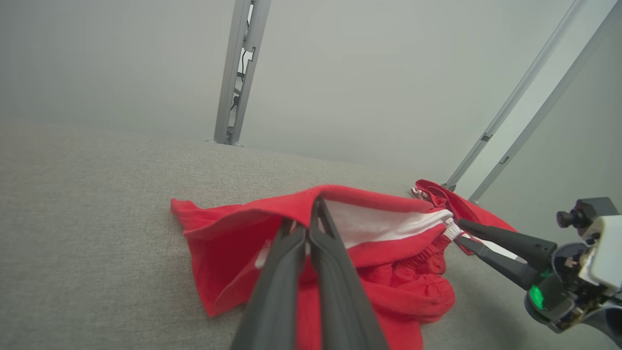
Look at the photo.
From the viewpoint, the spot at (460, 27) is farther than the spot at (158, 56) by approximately 7.9 inches.
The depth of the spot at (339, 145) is 32.7 inches.
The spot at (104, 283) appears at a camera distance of 6.1 inches.
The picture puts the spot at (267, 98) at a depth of 25.9 inches.
